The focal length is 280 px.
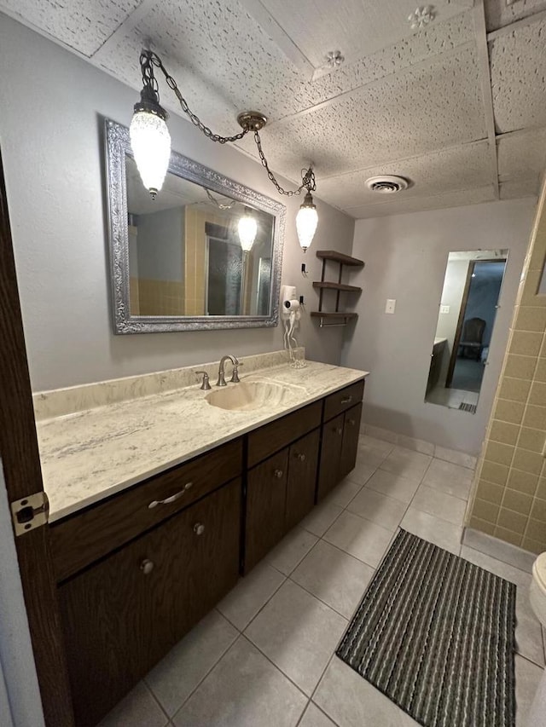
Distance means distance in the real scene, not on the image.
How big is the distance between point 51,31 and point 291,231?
4.44ft

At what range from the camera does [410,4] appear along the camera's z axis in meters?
0.75

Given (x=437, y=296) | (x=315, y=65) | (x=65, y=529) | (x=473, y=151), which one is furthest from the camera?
(x=437, y=296)

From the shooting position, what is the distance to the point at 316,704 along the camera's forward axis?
3.07 ft

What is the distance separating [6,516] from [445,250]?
9.21ft

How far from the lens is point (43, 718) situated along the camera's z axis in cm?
53

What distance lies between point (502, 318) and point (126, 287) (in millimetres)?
2485

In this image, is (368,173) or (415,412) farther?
(415,412)

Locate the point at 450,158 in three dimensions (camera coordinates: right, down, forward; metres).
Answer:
(0.95, -1.10, 1.52)

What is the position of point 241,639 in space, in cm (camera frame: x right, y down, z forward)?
(-12, 107, 110)

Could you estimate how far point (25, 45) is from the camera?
85 cm

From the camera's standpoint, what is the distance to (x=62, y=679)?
22.0 inches

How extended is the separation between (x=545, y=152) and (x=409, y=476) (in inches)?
82.7

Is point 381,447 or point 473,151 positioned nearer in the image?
point 473,151

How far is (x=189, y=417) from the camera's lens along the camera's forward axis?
3.69ft

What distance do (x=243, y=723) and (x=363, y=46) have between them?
215cm

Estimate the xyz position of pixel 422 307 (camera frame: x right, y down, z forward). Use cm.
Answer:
(128, -48, 242)

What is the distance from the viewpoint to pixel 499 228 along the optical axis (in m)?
2.06

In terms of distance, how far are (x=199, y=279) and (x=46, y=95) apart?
0.77 metres

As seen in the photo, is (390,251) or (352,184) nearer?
(352,184)

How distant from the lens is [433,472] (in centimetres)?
227

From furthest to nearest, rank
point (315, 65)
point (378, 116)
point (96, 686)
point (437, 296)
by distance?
point (437, 296) → point (378, 116) → point (315, 65) → point (96, 686)

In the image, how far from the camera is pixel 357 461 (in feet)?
7.79
